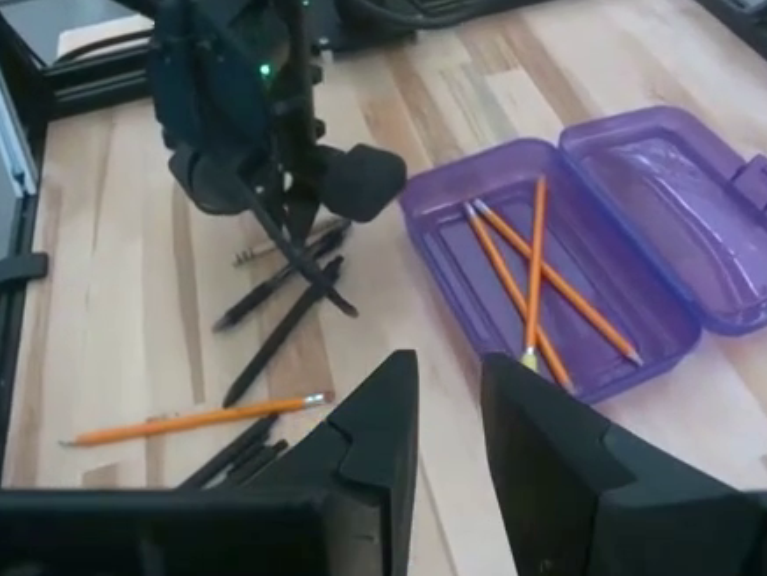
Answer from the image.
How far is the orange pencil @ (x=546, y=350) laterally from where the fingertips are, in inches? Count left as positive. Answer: -3.7
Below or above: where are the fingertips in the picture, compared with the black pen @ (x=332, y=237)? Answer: below
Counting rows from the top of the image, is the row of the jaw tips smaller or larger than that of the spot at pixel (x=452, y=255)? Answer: larger
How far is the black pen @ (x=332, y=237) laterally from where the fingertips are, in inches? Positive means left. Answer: 2.5
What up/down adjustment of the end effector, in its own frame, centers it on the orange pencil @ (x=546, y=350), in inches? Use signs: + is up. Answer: -5.2
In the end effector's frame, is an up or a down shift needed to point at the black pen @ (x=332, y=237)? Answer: down
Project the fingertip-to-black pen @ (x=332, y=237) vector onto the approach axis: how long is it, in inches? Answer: 14.0
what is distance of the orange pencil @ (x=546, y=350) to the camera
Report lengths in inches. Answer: 15.6
